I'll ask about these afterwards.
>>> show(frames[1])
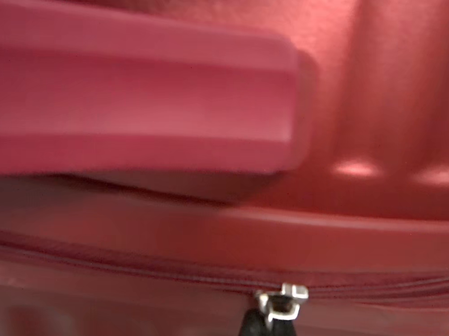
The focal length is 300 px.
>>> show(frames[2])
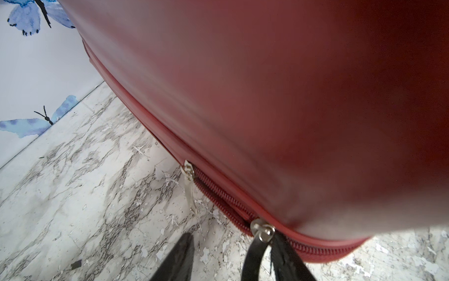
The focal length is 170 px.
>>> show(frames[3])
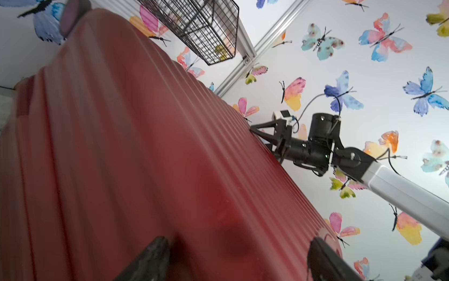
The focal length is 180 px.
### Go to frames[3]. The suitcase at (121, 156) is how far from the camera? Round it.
The distance between the lens and the suitcase at (121, 156) is 13 centimetres.

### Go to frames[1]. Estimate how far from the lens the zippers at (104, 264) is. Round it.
From the lens, the zippers at (104, 264) is about 10 centimetres away.

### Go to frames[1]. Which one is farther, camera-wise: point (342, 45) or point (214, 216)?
From the camera's viewpoint, the farther of point (342, 45) and point (214, 216) is point (214, 216).

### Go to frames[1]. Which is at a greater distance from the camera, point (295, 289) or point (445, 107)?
Checking point (295, 289) against point (445, 107), the farther from the camera turns out to be point (295, 289).

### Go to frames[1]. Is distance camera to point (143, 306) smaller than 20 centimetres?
yes

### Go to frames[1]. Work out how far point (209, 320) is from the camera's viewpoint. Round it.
Relative to the camera, point (209, 320) sits at a depth of 11 centimetres.

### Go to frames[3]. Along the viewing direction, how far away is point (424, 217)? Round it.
The depth of point (424, 217) is 30 centimetres.

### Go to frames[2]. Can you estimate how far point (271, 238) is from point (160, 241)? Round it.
In the real scene, point (160, 241) and point (271, 238) are separated by 19 centimetres, point to point.

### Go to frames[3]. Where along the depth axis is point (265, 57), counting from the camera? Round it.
The camera sees point (265, 57) at a depth of 78 centimetres.

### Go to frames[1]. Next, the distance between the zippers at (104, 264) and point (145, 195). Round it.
Straight-line distance, the zippers at (104, 264) to point (145, 195): 3 centimetres.

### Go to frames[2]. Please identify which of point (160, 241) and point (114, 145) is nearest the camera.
Of point (114, 145) and point (160, 241), the one nearer the lens is point (160, 241).

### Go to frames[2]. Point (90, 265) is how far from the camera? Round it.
The z-distance from the camera to point (90, 265) is 22 centimetres.

